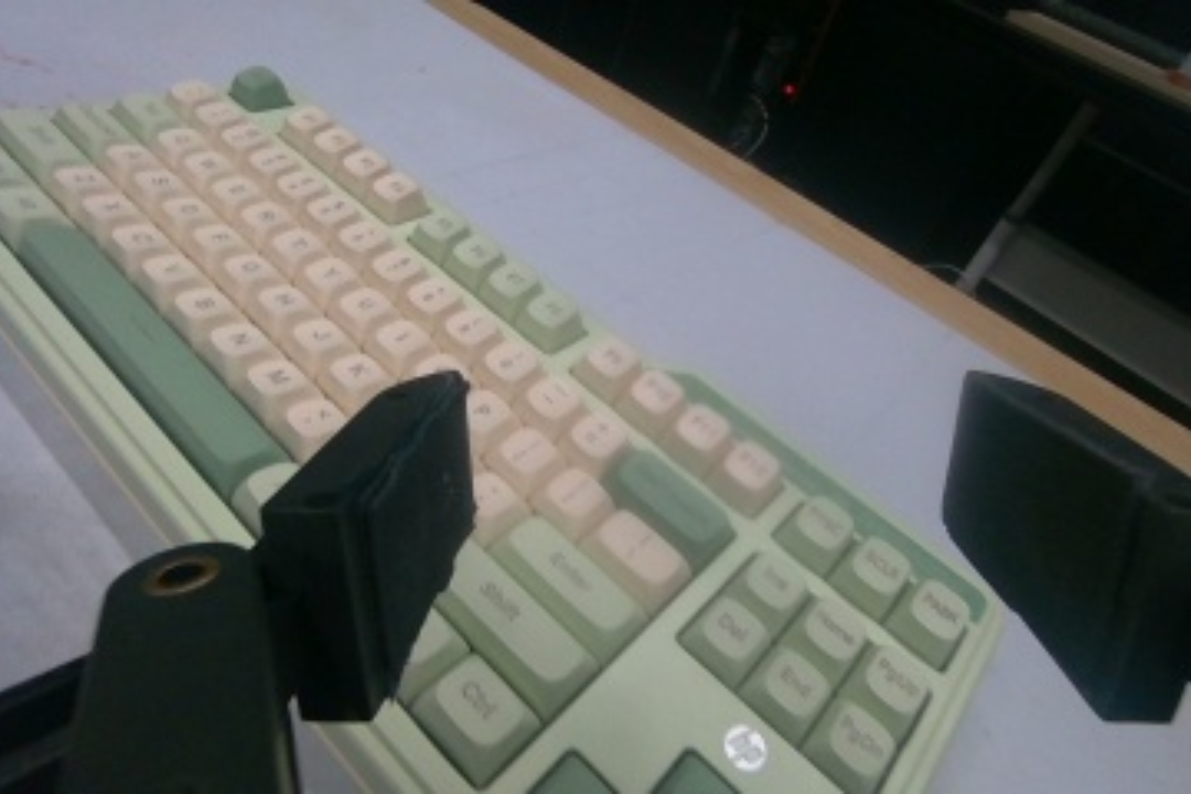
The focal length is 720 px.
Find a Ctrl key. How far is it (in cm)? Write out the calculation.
Location: (478, 719)
Opposite edges: (441, 678), (509, 755)
Size in pixels = sqrt((509 - 441)**2 + (755 - 678)**2) = 103 px
Actual size ~ 2.1 cm
Distance = focal length * actual size / size in pixels = 720 * 2.1 / 103 = 14.7 cm
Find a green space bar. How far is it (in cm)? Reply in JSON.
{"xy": [200, 415], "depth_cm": 18.2}
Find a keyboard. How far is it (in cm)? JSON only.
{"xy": [699, 633], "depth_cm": 17.6}
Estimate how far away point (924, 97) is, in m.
1.521
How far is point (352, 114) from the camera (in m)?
0.377
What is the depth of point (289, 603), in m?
0.065
